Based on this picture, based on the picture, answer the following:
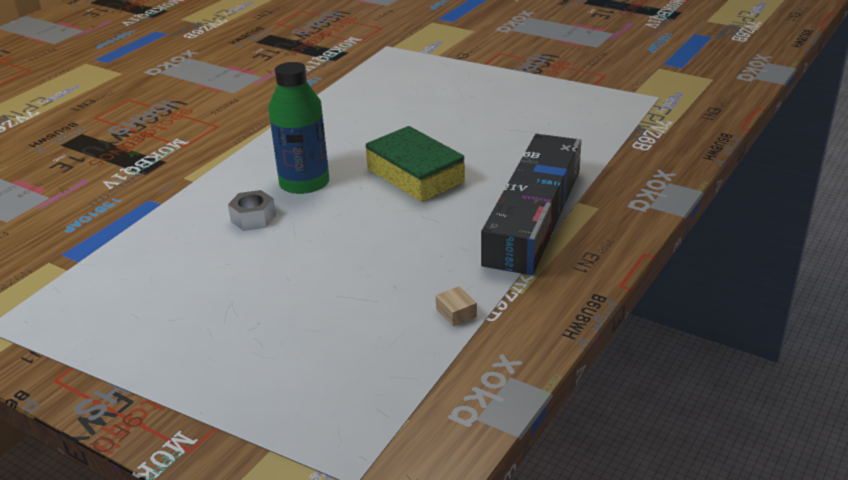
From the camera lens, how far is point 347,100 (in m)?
1.155

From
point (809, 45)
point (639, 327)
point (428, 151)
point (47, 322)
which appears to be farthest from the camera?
point (639, 327)

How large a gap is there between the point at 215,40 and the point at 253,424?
76.3 cm

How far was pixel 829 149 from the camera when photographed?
238.9cm

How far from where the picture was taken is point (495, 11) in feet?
4.529

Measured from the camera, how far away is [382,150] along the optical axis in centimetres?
98.3

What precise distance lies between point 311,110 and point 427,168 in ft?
0.415

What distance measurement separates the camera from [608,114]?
109.9 centimetres

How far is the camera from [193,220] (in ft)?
3.103

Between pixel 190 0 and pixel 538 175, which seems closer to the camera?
pixel 538 175

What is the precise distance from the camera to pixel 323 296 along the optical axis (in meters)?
0.836

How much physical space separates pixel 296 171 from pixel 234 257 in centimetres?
12.3

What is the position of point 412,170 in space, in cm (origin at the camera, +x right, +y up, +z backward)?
(-1.1, 6.8, -94.7)

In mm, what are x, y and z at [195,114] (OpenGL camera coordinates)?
(-271, 149, -1143)

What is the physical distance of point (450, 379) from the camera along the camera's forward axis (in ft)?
2.440

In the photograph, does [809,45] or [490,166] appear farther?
[809,45]

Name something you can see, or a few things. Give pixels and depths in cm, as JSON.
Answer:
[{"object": "box", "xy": [531, 205], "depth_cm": 87.1}, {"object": "sponge", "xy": [415, 163], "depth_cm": 95.8}]

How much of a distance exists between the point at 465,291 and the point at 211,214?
283mm
